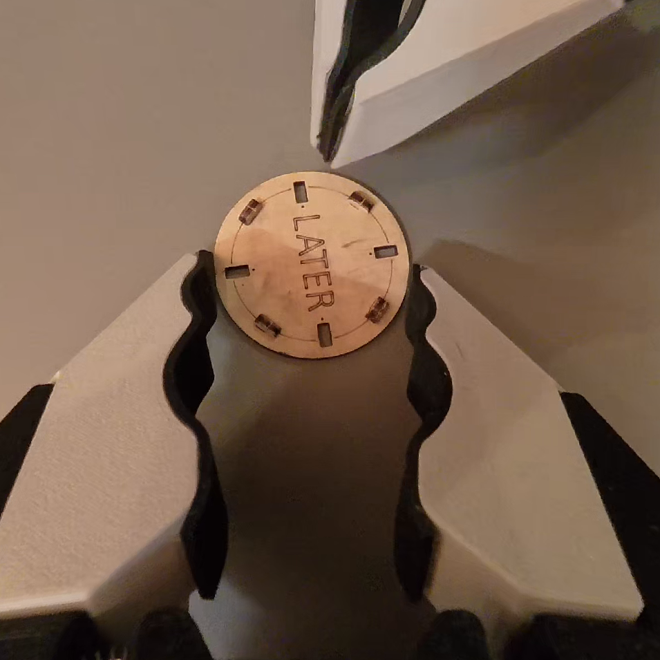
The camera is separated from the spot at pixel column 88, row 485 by 75 mm.
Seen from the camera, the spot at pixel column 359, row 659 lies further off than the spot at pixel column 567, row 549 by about 65 mm.
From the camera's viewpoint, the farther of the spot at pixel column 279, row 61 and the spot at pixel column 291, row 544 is the spot at pixel column 279, row 61.
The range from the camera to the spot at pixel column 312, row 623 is 134 mm.
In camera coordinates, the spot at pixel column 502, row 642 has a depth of 67 mm.
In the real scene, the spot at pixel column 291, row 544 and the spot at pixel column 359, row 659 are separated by 31 mm, point to point.
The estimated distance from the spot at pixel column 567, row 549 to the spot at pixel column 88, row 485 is 63 mm.
